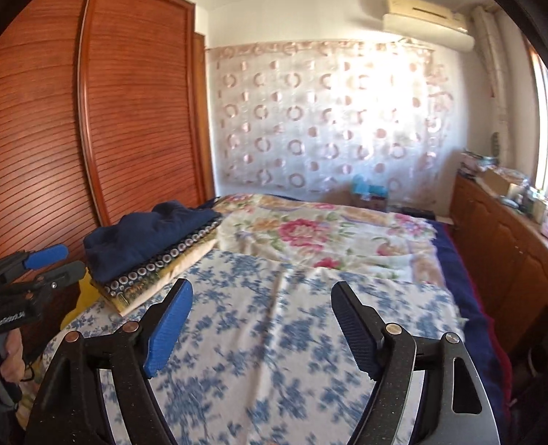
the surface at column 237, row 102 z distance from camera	1919 millimeters.
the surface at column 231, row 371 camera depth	246 millimeters.
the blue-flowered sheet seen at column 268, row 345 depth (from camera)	286 millimeters.
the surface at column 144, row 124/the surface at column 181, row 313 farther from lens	The surface at column 144, row 124.
